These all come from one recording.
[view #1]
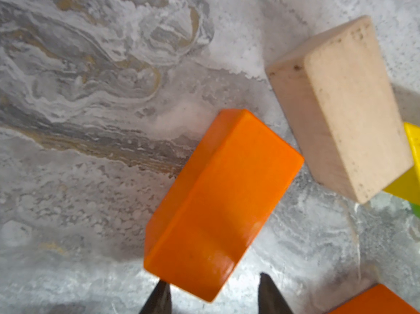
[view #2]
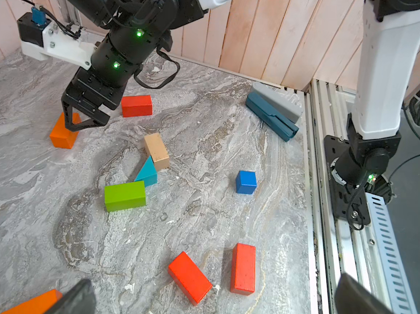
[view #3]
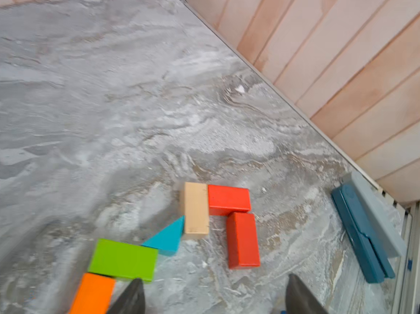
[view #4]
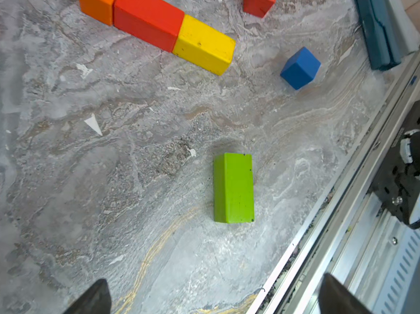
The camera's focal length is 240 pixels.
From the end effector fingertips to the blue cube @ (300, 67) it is 10.1 inches.
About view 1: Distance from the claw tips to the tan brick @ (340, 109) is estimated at 3.0 inches.
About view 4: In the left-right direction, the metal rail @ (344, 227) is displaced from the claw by 6.3 inches right.
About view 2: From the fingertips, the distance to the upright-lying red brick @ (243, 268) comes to 10.9 inches.
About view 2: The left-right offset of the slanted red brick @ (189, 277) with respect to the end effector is 1.3 inches left.
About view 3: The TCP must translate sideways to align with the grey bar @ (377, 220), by 10.5 inches right.
